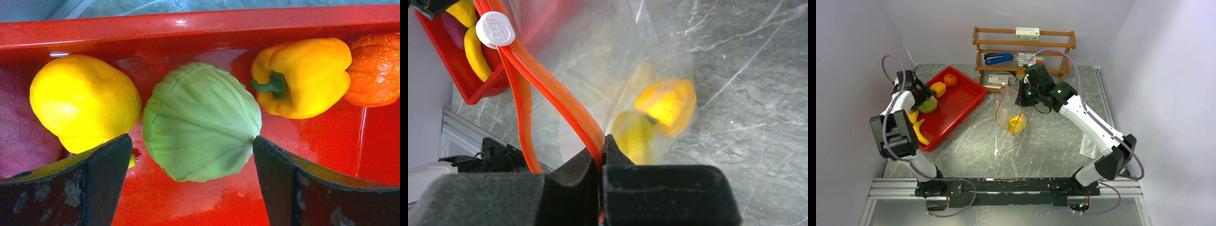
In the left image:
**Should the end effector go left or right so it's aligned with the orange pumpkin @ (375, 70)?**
right

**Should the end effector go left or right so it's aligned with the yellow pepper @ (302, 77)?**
right

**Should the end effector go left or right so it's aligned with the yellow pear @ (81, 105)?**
left

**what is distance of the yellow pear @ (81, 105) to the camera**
131 mm, roughly.

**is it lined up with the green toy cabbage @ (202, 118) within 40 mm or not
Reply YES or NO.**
YES

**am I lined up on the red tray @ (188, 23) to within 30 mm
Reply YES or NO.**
NO

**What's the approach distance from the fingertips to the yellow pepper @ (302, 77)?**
Still 42 mm.

